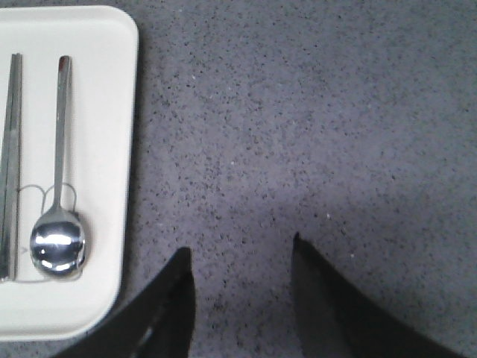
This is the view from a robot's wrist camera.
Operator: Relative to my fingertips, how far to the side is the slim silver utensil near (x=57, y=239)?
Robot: 12.4 centimeters to the left
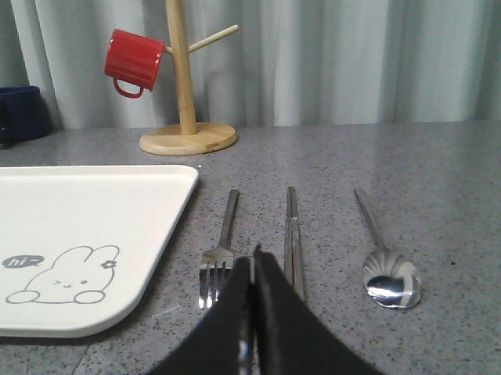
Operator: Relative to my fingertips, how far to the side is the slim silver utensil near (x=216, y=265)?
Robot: 2.6 centimeters to the left
